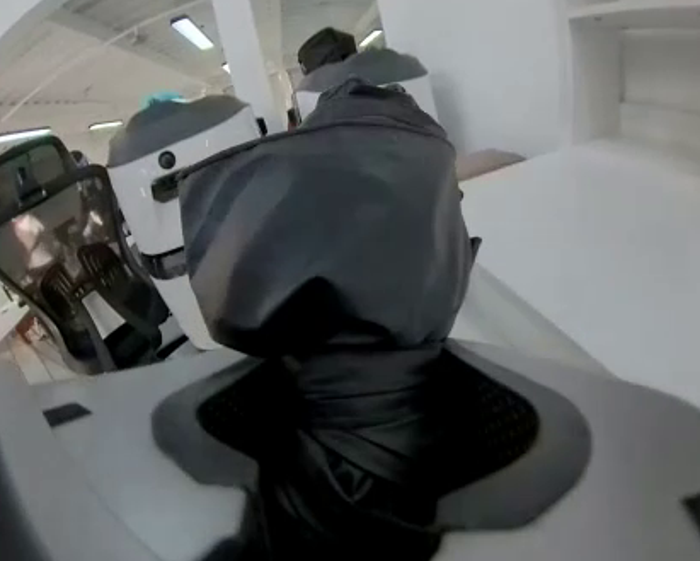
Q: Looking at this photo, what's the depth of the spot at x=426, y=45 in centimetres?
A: approx. 81.5 cm
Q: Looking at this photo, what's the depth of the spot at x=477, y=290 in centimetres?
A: approx. 39.5 cm
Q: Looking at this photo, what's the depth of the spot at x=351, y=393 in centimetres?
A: approx. 9.1 cm
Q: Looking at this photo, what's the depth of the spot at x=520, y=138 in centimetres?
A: approx. 63.5 cm
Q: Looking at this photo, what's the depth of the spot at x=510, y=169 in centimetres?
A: approx. 35.1 cm
